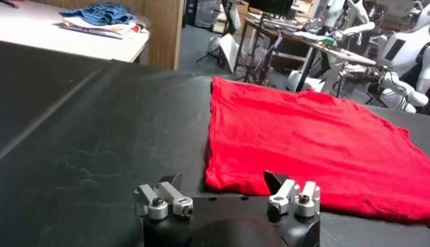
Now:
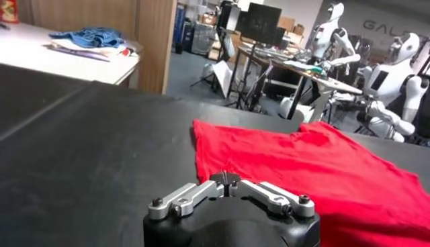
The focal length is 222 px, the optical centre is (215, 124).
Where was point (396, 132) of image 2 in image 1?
[409, 104]
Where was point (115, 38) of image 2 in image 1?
[125, 14]
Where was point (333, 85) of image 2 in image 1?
[345, 56]
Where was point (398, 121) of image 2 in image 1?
[412, 92]
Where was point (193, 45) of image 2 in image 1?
[196, 18]
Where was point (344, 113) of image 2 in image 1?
[354, 86]
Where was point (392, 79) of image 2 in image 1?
[409, 48]
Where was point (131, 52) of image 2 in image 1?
[141, 28]
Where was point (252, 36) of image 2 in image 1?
[259, 6]
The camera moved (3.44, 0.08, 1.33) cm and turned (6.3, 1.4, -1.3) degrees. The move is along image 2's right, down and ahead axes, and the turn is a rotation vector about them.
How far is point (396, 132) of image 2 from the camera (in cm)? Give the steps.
In image 1: (409, 104)
Lens distortion: small
Without the rotation = (409, 104) rotated by (-6.3, -1.4, 1.3) degrees = (399, 133)
Parallax in x = 399 - 396 = 3 px, too small to triangulate
Depth ≈ 167.0 cm
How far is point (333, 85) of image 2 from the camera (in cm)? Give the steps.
In image 1: (345, 56)
Lens distortion: small
Without the rotation = (345, 56) rotated by (-6.3, -1.4, 1.3) degrees = (336, 85)
Parallax in x = 336 - 333 = 3 px, too small to triangulate
Depth ≈ 158.2 cm
